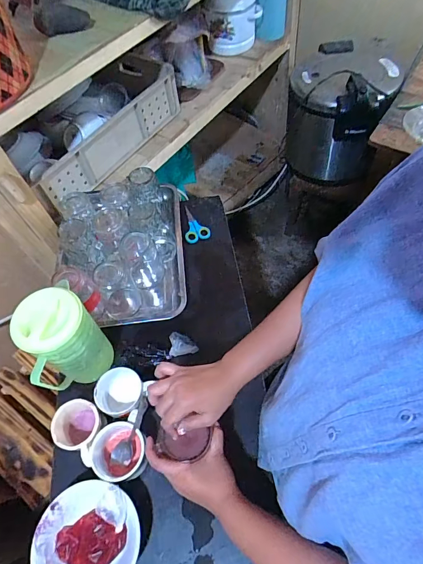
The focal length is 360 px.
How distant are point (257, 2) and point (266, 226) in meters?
0.884

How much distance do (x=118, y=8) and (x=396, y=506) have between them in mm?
1082

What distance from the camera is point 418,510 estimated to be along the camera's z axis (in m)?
0.221

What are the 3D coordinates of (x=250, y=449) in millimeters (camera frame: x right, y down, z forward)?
(68, 293, 626)

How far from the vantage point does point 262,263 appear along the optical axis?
5.548 feet

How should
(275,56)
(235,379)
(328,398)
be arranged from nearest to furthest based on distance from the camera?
(328,398) < (235,379) < (275,56)

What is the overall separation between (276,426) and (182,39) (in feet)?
4.195

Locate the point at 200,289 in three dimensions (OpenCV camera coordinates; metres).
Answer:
(-0.026, 0.017, 0.807)

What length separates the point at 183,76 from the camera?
124.0 cm

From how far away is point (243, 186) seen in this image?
1.656 metres

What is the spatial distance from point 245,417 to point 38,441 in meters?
0.456

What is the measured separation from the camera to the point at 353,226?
0.308 meters

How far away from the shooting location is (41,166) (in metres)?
0.950

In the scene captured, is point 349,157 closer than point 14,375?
No

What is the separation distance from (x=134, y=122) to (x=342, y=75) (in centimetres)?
70.5

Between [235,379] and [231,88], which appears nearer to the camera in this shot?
[235,379]

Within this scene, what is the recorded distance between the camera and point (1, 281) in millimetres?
881

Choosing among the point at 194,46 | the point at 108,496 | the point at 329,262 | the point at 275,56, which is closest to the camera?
the point at 329,262

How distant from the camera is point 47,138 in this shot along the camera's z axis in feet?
3.637

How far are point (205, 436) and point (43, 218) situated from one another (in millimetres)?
650

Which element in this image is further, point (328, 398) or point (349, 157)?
point (349, 157)

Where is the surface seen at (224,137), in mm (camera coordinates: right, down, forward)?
(61, -704, 1749)

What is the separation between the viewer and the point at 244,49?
1355 millimetres
